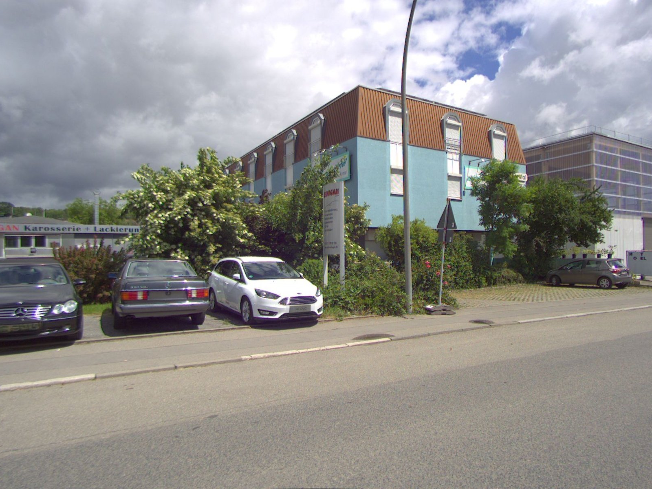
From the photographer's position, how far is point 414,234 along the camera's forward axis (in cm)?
1986

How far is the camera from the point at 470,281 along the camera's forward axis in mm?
22033

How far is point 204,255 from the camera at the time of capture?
1369 cm

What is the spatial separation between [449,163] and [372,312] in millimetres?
18856

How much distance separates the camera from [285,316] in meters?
8.90

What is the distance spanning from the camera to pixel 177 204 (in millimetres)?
12671

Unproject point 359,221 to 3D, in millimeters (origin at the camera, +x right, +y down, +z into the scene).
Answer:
(1314, -868, 16093)

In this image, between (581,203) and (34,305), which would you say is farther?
(581,203)

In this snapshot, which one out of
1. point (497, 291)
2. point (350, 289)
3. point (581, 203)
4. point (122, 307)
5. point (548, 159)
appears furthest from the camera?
point (548, 159)

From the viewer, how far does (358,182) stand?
2224 cm

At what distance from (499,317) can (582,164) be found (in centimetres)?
4126

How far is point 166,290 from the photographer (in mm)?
7762

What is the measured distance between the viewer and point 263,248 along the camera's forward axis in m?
14.9

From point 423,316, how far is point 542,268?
18.9 metres

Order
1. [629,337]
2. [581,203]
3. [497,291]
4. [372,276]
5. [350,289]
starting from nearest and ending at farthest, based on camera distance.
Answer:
[629,337], [350,289], [372,276], [497,291], [581,203]

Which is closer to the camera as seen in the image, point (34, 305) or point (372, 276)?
point (34, 305)

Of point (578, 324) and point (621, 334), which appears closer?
point (621, 334)

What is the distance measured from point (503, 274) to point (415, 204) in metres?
6.41

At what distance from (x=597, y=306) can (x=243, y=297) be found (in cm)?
1057

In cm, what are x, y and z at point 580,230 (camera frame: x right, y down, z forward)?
(1584, -85, 2531)

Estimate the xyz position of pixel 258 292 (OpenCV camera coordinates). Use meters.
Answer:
(-1.44, 0.98, 8.53)

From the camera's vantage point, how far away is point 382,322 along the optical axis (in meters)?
9.03

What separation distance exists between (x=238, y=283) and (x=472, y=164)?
22.4m
